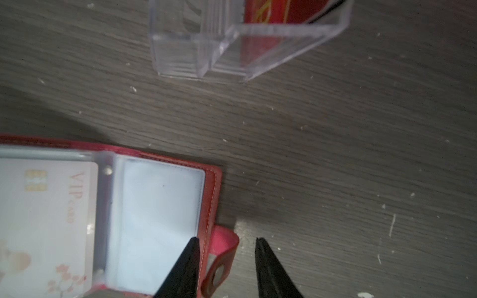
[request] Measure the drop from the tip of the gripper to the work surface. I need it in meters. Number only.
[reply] 0.028
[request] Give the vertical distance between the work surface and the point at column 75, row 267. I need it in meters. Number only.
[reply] 0.022
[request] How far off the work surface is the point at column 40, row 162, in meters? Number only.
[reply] 0.023
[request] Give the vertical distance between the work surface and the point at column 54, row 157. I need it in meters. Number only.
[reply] 0.020
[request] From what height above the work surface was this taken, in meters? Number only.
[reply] 0.115
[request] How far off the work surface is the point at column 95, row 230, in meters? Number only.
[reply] 0.016
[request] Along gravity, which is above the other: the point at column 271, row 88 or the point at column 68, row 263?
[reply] point at column 68, row 263
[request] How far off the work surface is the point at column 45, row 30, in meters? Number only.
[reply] 0.000
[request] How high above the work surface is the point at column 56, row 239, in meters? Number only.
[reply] 0.023
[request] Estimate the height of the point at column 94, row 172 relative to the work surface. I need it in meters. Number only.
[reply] 0.017
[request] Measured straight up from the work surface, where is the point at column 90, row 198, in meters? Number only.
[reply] 0.019
